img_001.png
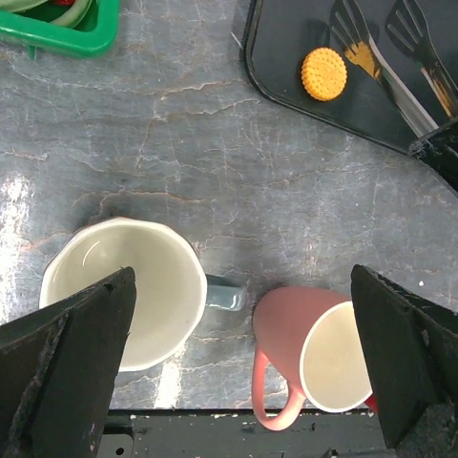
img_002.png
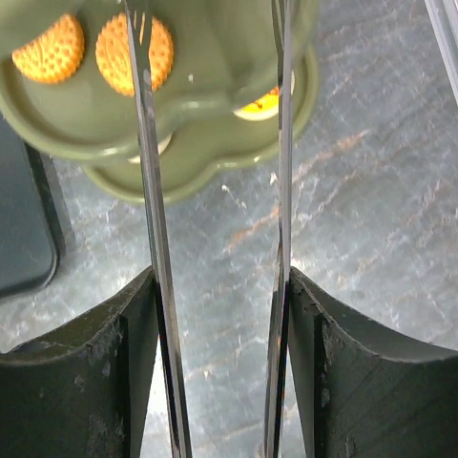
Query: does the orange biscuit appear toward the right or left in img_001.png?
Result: right
